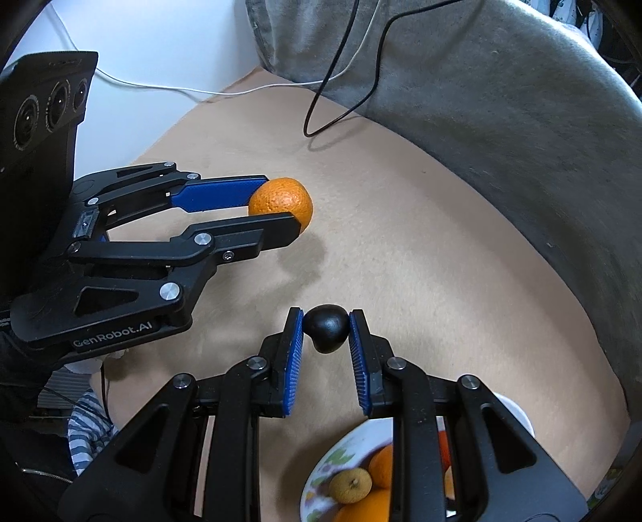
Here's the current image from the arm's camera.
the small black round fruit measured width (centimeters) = 2.1
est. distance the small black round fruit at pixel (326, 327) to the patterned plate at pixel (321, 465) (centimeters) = 9.8
